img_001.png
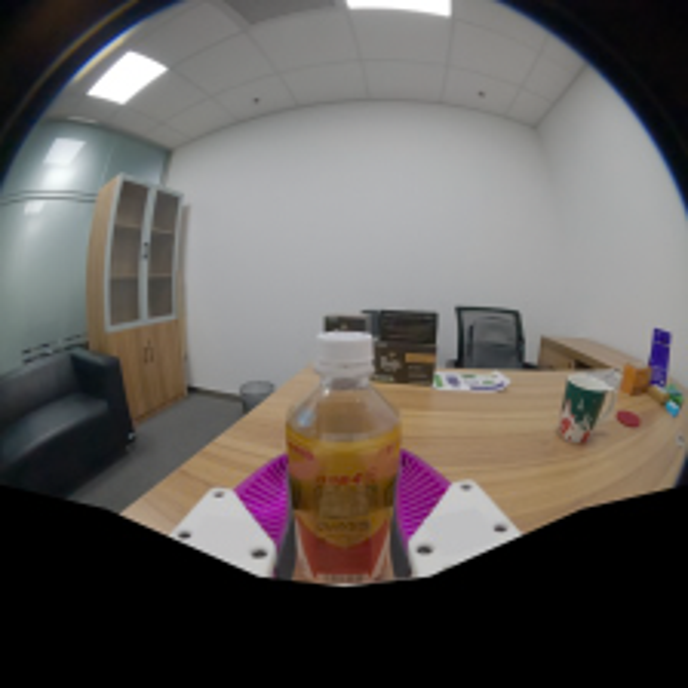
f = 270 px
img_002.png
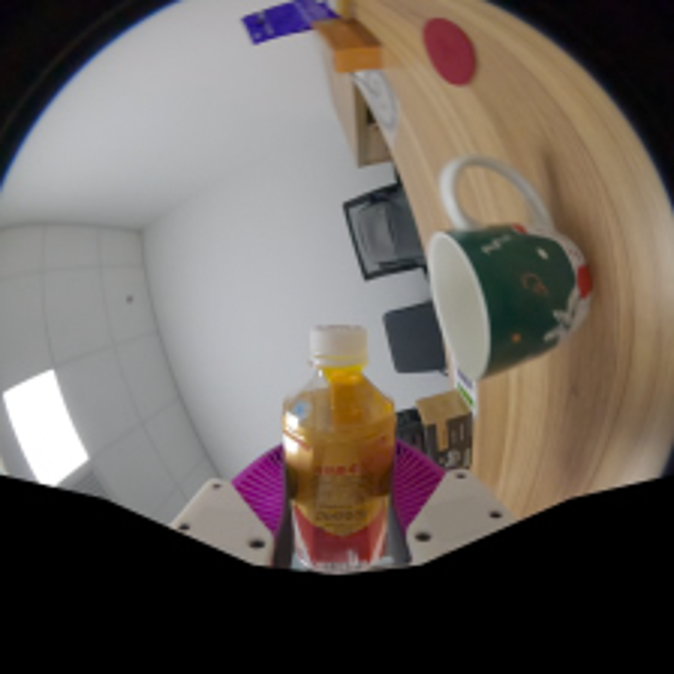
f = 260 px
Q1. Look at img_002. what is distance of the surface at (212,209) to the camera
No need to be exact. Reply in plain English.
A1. Roughly 1.5 metres.

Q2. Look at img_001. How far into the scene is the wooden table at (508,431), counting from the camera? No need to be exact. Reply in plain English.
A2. Somewhere near 0.4 metres.

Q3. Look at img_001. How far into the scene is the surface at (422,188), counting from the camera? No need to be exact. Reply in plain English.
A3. 1.5 metres or so.

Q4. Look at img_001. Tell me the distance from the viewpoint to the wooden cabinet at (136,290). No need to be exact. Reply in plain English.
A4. It's roughly 1.5 metres from the lens.

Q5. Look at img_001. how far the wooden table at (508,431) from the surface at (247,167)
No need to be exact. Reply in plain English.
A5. Estimated: 2.3 metres.

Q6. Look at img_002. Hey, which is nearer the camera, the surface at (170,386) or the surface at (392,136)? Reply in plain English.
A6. Pretty sure it's the surface at (392,136).

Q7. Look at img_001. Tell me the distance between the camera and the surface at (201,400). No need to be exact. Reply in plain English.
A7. Maybe 2.1 metres.

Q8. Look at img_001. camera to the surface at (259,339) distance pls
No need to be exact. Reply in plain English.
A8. It's about 2.0 metres away.

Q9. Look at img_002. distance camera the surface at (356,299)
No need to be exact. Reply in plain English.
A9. It's about 1.6 metres away.

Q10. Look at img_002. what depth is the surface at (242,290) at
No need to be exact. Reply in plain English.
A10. I'd say 1.6 metres.

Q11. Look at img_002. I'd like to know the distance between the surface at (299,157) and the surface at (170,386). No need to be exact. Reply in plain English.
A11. Looks like 2.0 metres.

